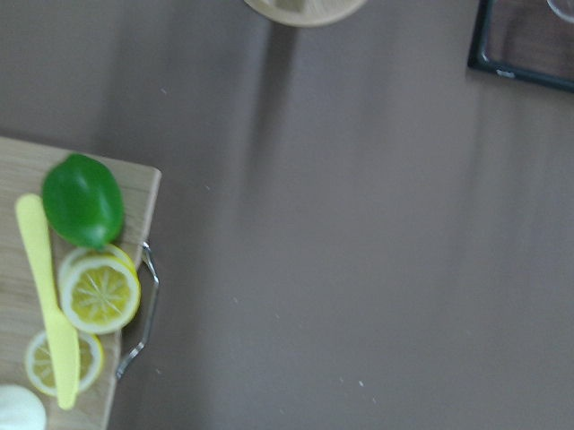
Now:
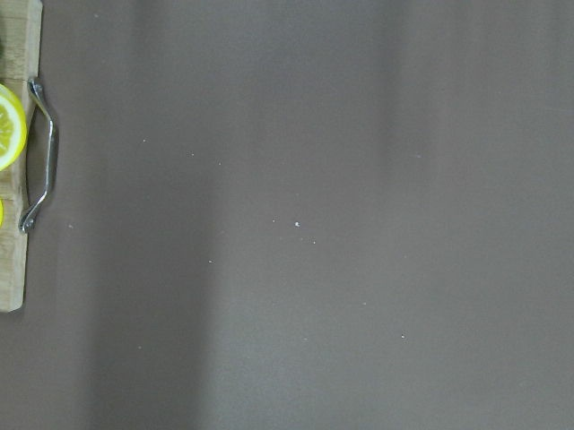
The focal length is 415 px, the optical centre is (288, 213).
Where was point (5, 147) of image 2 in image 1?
[119, 310]
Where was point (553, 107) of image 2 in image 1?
out of view
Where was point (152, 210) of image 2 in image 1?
[234, 365]
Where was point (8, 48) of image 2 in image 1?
[129, 216]
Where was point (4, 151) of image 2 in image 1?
[118, 314]
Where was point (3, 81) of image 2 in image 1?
[120, 245]
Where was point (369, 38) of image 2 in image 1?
[436, 235]
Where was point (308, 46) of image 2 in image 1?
[385, 235]
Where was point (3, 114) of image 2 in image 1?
[123, 281]
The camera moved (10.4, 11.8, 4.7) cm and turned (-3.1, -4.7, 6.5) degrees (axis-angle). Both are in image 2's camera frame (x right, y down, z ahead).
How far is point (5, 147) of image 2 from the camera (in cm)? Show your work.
In image 1: (119, 310)
Lens distortion: small
Corrected for the turn = (119, 310) rotated by (3.1, 4.7, -6.5) degrees = (169, 300)
Parallax in x = 169 − 5 = 164 px
Pixels from centre = 169 − 288 = -119 px
Depth = (focal length × move right − pixels from centre × move ahead) ÷ parallax = (415 × 10.4 − (-119) × 4.7) ÷ 164 = (4316 − (-559.3)) ÷ 164 = 4875.3 ÷ 164 = 29.7 cm
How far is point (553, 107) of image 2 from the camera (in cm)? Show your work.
In image 1: out of view, so can't triangulate
Depth ≈ 32.5 cm
